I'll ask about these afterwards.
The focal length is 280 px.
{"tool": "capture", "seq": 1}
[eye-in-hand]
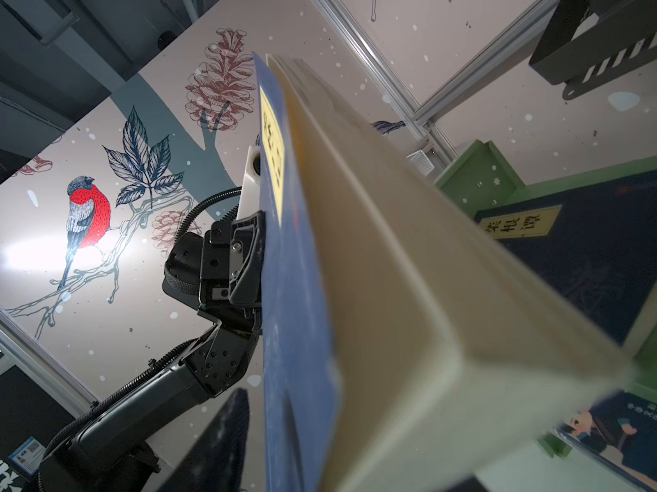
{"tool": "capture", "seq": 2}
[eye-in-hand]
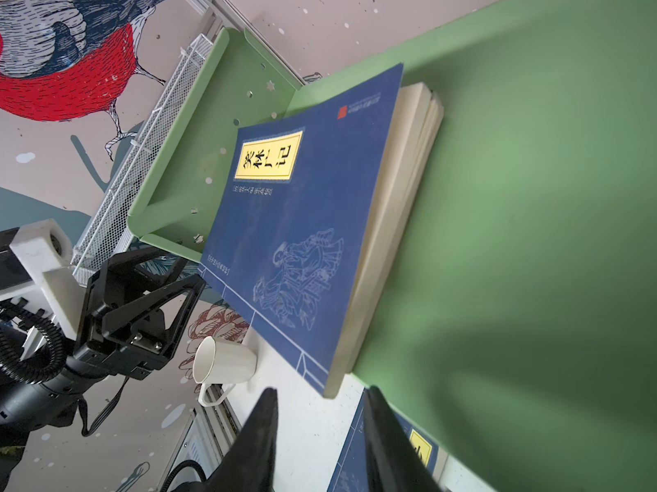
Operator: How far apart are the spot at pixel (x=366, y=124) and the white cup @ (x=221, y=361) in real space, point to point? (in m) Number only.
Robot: 0.543
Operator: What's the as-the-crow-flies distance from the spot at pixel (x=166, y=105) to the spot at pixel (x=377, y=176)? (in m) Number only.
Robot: 0.557
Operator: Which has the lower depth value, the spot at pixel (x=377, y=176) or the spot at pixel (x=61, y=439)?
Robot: spot at pixel (x=377, y=176)
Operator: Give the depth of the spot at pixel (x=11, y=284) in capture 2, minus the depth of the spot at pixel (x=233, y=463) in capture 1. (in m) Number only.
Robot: 0.129
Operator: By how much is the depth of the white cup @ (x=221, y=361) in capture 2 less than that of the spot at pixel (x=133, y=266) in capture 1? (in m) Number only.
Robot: 0.099
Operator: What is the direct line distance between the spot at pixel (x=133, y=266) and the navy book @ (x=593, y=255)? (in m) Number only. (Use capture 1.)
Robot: 0.784
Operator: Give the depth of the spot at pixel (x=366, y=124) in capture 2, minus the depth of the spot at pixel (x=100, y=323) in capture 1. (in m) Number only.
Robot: -0.502
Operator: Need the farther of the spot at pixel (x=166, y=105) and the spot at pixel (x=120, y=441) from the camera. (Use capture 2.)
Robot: spot at pixel (x=120, y=441)
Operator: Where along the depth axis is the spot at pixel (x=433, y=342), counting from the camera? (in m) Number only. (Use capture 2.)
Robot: 0.109
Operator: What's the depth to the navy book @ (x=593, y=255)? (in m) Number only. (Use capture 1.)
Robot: 0.190
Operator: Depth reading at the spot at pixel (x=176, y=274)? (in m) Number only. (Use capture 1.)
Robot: 0.295
